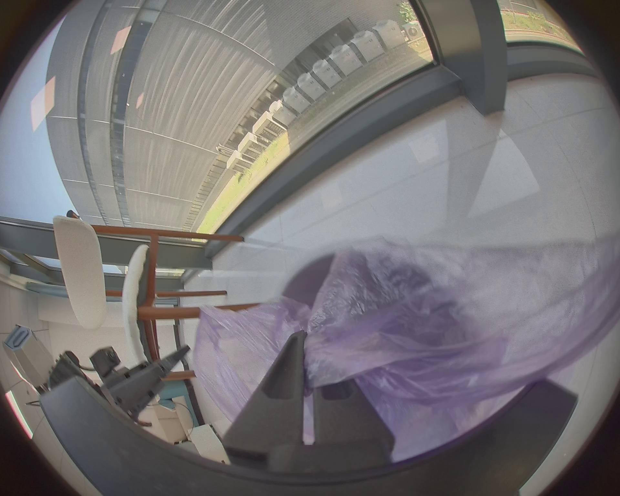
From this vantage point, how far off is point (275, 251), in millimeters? 565 millimeters
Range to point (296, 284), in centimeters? 48.5 centimeters
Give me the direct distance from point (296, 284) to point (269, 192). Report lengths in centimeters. 31.2 centimeters
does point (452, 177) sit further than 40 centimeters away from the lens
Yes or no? No
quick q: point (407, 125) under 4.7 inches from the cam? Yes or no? No
